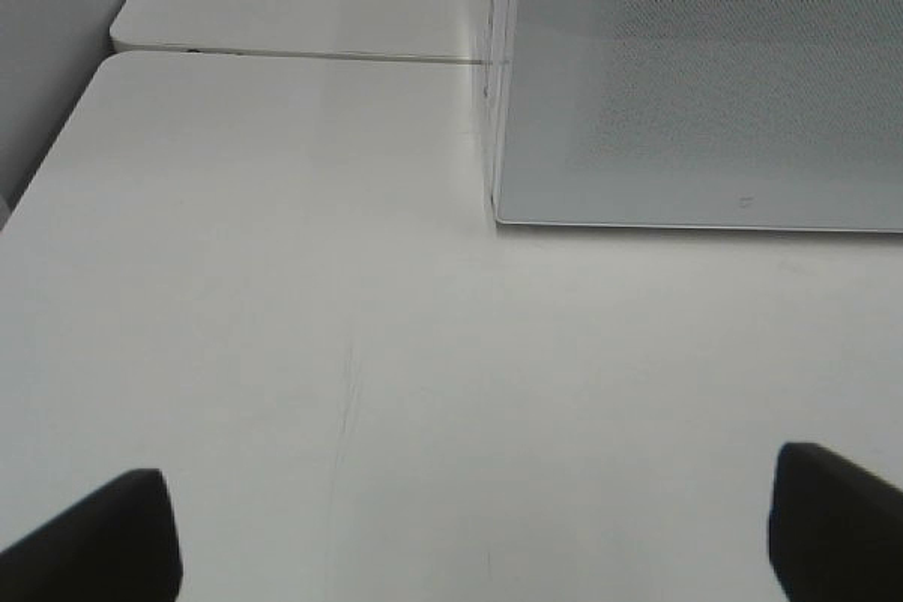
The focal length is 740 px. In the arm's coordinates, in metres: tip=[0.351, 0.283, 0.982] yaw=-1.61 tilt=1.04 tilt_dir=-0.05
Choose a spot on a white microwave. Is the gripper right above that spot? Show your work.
White microwave: at (663, 113)
Where the gripper would land: below the image
Error right in the image: about 0.121 m
Error up in the image: about 0.335 m
Image right, in the arm's axes = (cos(yaw), sin(yaw)) = (cos(-1.61), sin(-1.61)) = (-0.039, -0.999)
Image up, in the arm's axes = (-sin(yaw), cos(yaw)) = (0.999, -0.039)
Move = error right * image right + error up * image up = 0.121 * (-0.039, -0.999) + 0.335 * (0.999, -0.039) = (0.330, -0.134) m
Goal = tip + move = (0.351, 0.283) + (0.330, -0.134) = (0.681, 0.149) m
Length of the move = sqrt(0.330^2 + (-0.134)^2) = 0.356 m
Lined up (within 0.02 m)? 0.356 >= 0.02, so no
